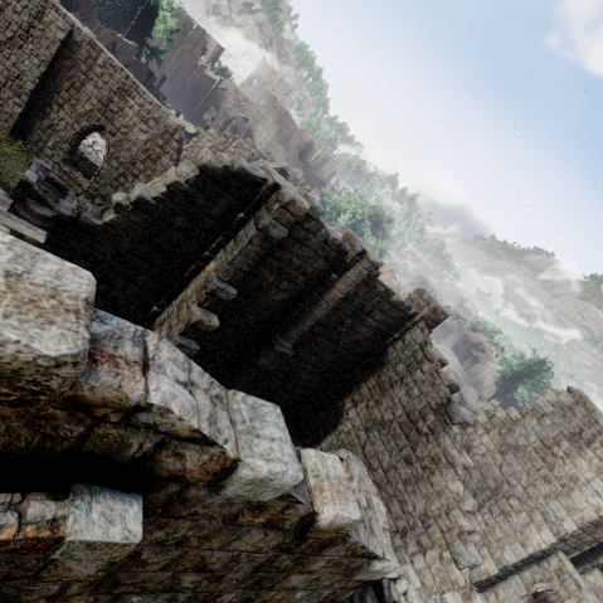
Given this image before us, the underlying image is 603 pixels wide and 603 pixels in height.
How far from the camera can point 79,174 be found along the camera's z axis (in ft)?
67.0

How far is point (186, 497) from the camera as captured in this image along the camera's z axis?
10.4 feet

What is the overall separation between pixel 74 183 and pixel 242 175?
1395 cm

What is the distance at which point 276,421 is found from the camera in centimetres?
369

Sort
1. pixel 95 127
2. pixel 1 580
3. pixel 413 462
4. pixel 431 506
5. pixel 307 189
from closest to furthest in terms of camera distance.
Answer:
pixel 1 580
pixel 431 506
pixel 413 462
pixel 95 127
pixel 307 189

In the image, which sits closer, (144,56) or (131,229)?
(131,229)

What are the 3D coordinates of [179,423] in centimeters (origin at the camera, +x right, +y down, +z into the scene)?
(-77, 76, 254)

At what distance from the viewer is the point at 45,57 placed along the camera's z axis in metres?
18.1

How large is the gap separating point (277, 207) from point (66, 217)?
5668mm

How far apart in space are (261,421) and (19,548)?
180cm

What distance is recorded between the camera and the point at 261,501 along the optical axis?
346 cm

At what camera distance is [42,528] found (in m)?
2.22

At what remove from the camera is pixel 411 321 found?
1757 cm

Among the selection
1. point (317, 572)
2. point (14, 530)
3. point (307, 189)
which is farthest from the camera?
point (307, 189)

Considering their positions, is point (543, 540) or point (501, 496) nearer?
point (543, 540)

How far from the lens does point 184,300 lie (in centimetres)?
1260

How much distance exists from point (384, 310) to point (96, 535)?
15324 millimetres

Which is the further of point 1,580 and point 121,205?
point 121,205

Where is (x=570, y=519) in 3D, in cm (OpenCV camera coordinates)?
(963, 776, 1541)

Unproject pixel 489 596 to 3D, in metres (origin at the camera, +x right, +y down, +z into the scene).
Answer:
(7.39, 11.62, 17.02)

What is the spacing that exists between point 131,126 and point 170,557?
20237 mm

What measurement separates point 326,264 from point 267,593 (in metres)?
10.6

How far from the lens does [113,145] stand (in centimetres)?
1951
